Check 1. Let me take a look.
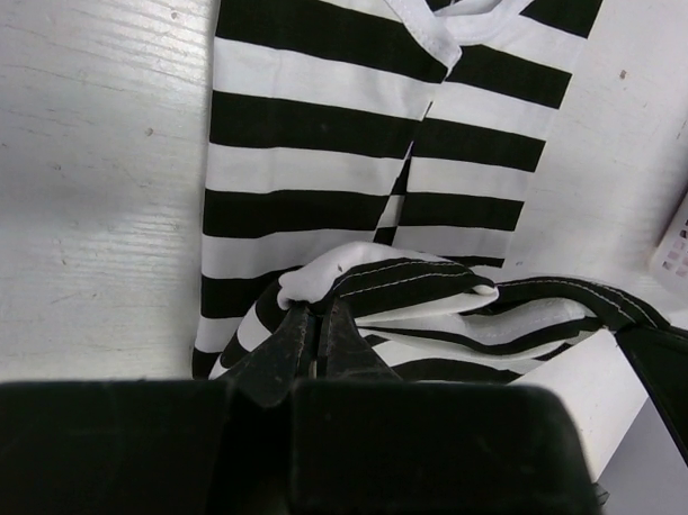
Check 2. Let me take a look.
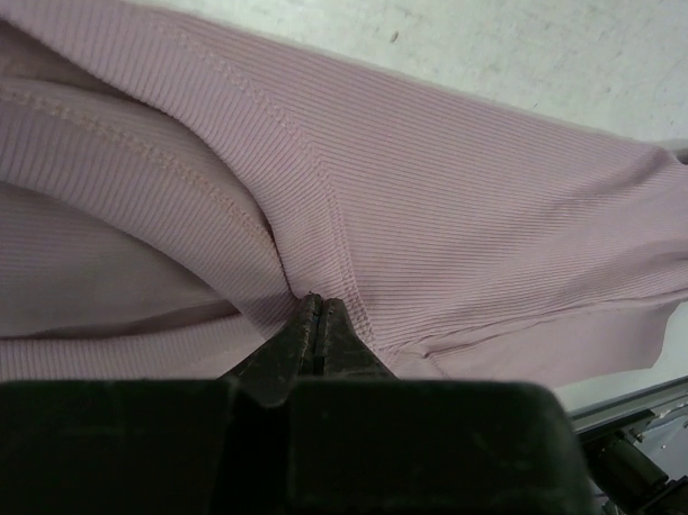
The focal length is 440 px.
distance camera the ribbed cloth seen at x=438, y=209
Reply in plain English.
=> Depth: 19.2 cm.
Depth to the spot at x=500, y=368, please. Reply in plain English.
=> Somewhere near 28.5 cm.
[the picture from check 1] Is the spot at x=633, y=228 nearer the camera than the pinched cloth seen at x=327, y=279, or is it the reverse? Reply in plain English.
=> It's the pinched cloth seen at x=327, y=279.
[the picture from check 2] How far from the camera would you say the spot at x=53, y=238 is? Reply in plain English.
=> I'd estimate 12.2 cm.
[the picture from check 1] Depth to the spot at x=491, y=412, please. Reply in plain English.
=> Looks like 3.3 cm.
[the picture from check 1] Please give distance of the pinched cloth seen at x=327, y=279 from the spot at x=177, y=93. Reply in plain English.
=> My estimate is 9.3 cm.
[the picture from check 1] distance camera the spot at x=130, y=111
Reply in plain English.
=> Roughly 16.0 cm from the viewpoint.
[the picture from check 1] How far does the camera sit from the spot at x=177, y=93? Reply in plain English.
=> It's about 16.5 cm away.
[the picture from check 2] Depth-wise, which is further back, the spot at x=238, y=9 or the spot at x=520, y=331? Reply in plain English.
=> Looks like the spot at x=520, y=331.
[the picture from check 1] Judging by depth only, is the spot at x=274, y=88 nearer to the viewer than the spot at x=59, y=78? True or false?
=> False
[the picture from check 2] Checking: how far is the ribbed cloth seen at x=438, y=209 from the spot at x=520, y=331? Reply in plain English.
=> Estimated: 12.6 cm.
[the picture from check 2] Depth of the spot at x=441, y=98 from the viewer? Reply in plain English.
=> 16.2 cm.
